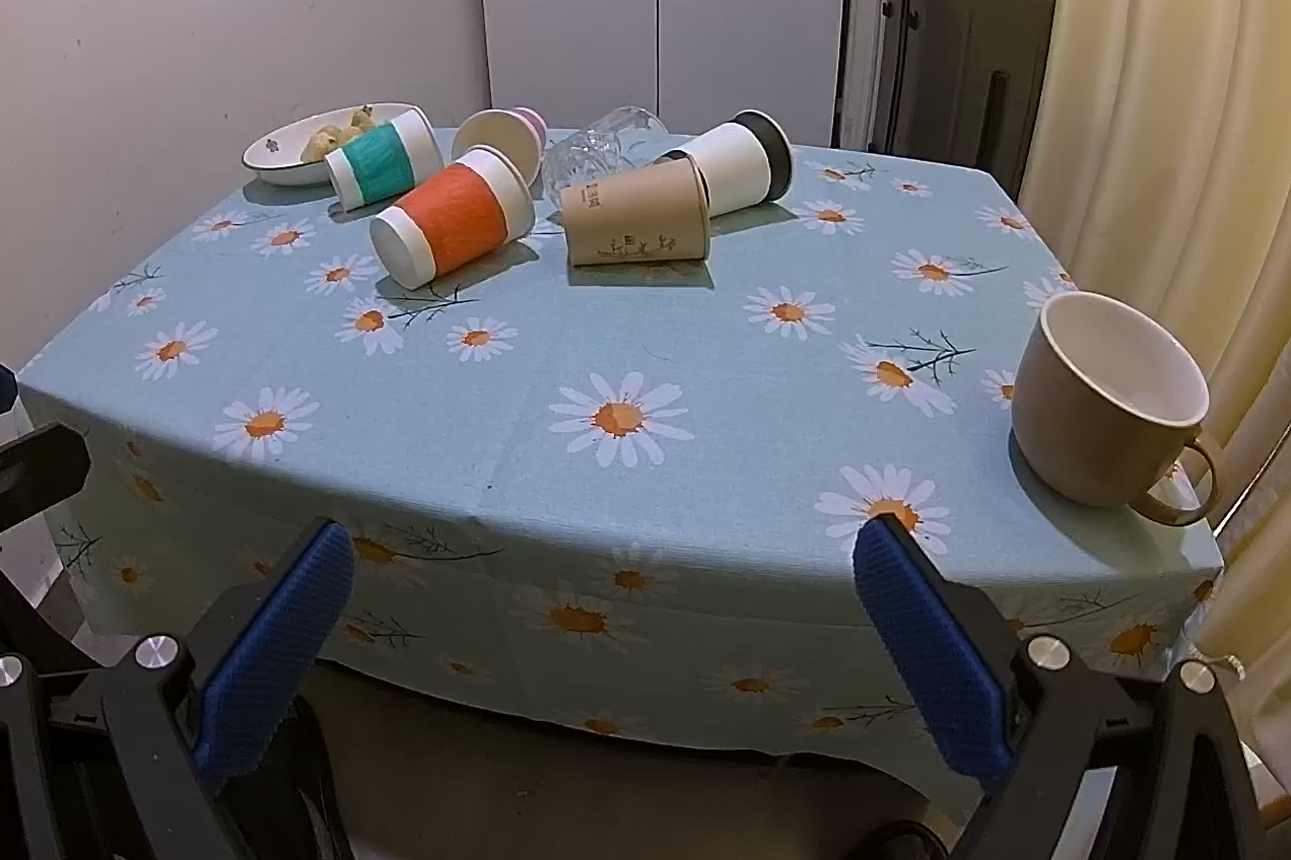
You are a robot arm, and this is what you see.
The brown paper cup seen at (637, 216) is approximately 5.8 cm in width.
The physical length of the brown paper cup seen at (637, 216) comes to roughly 8.9 cm.
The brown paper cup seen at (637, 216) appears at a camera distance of 37.1 cm.
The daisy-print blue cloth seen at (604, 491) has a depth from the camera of 25.9 cm.
